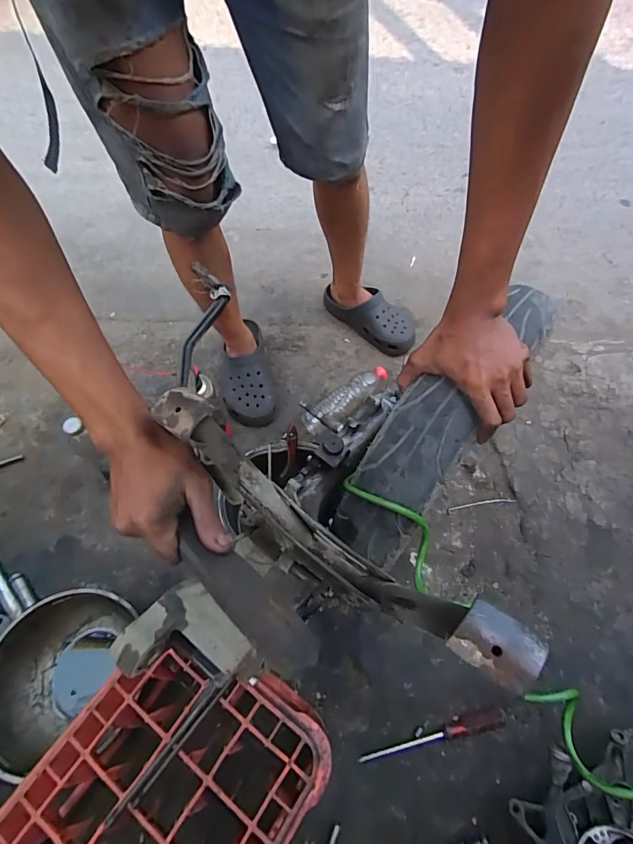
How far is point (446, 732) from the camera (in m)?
0.662
